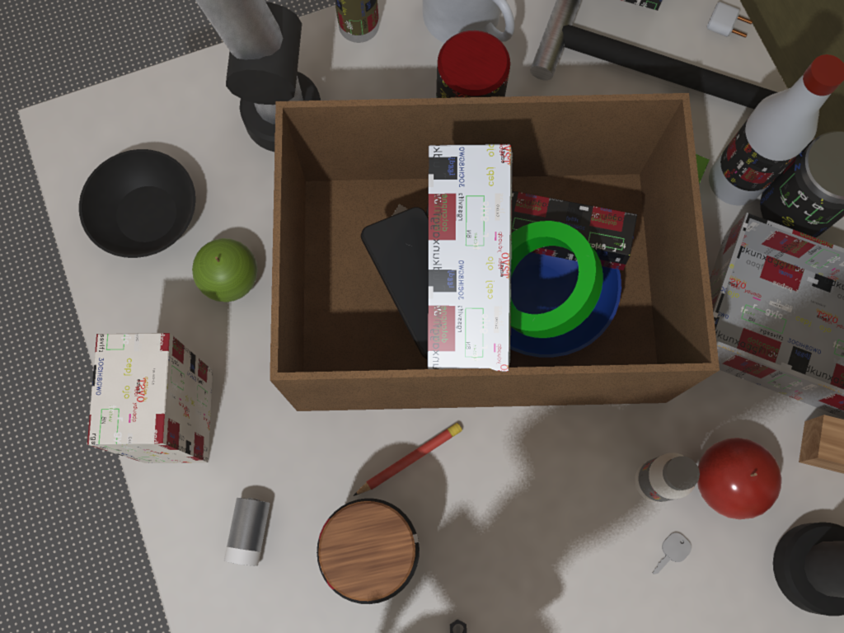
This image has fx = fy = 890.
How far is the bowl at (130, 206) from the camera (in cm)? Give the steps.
Real size ≈ 12.2 cm
Opposite edges: (84, 230), (189, 177)
Size in the image = √((189 - 84)² + (230 - 177)²) = 118 px
Distance from the camera = focal length × real size / size in the image = 890 × 12.2 / 118 = 92.0 cm
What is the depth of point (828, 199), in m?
0.857
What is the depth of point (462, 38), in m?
0.901
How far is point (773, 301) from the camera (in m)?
0.941
